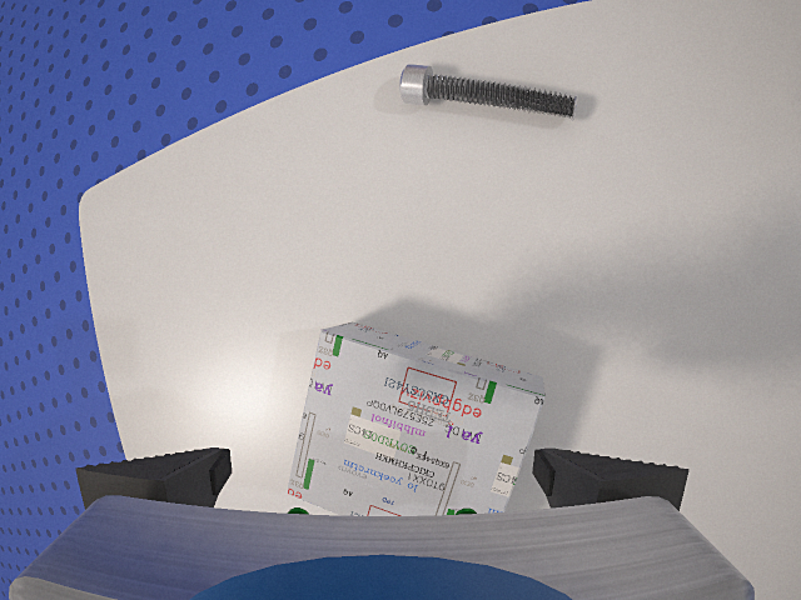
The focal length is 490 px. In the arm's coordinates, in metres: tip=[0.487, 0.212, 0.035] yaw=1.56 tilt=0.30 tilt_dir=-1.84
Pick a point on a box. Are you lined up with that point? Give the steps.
Box: pixel (409, 428)
Spot straight below the gripper: (416, 423)
Offset right in the image ≈ -0.002 m
Offset up in the image ≈ -0.002 m
Image right, in the arm's axes = (cos(yaw), sin(yaw)) = (cos(1.56), sin(1.56)) = (0.011, 1.000)
Image up, in the arm's axes = (-sin(yaw), cos(yaw)) = (-1.000, 0.011)
Move = offset right · image right + offset up · image up = -0.002 · (0.011, 1.000) + (-0.002) · (-1.000, 0.011) = (0.002, -0.002) m
Goal = tip + move = (0.487, 0.212) + (0.002, -0.002) = (0.489, 0.210) m
Distance to move = √(0.002² + (-0.002)²) = 0.003 m
Lined up (within 0.02 m)? 0.003 < 0.02, so yes
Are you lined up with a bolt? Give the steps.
Bolt: pixel (473, 91)
Spot straight below the gripper: (416, 423)
Offset right in the image ≈ 0.020 m
Offset up in the image ≈ 0.136 m
Image right, in the arm's axes = (cos(yaw), sin(yaw)) = (cos(1.56), sin(1.56)) = (0.011, 1.000)
Image up, in the arm's axes = (-sin(yaw), cos(yaw)) = (-1.000, 0.011)
Move = offset right · image right + offset up · image up = 0.020 · (0.011, 1.000) + 0.136 · (-1.000, 0.011) = (-0.136, 0.021) m
Goal = tip + move = (0.487, 0.212) + (-0.136, 0.021) = (0.351, 0.233) m
Distance to move = √((-0.136)² + 0.021²) = 0.138 m
Lined up (within 0.02 m)? 0.138 ≥ 0.02, so no
